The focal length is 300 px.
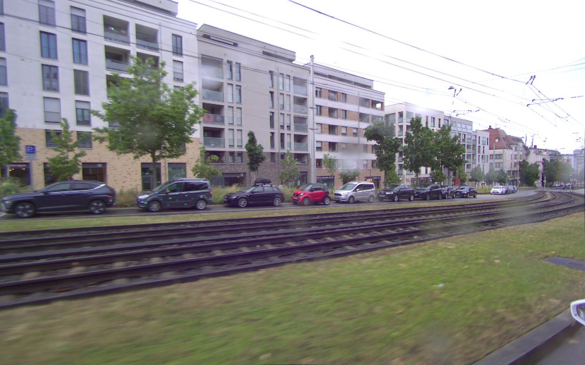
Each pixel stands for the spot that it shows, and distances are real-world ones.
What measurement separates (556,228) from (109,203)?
1788cm

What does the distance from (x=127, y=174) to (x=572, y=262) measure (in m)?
35.5

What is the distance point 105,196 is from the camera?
48.9 ft

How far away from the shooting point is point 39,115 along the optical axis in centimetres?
2759

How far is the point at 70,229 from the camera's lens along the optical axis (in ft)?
29.1

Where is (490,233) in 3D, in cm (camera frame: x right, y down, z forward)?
(514, 123, 788)

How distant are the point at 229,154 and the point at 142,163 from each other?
431 inches

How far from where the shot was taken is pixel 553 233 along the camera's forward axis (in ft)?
26.3

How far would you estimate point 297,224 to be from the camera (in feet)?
34.2

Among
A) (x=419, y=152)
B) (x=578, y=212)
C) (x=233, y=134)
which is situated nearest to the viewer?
(x=578, y=212)

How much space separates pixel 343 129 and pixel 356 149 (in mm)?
4963

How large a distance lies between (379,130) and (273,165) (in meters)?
18.3

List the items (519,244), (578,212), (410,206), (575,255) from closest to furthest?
(575,255)
(519,244)
(578,212)
(410,206)

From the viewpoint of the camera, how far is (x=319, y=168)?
51051 mm

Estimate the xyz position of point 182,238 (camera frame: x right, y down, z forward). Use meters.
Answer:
(-3.07, 1.41, 8.17)

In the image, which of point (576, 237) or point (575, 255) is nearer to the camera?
point (575, 255)

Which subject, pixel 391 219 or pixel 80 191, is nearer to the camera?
pixel 391 219

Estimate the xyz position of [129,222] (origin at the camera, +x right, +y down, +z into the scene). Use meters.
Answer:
(-5.54, 1.23, 10.08)

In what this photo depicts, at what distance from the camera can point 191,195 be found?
56.2 ft

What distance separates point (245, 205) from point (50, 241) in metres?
12.4

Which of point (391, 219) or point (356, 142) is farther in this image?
point (356, 142)

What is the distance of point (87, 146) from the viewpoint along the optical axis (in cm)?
3020

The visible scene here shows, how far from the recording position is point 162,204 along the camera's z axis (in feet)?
53.6
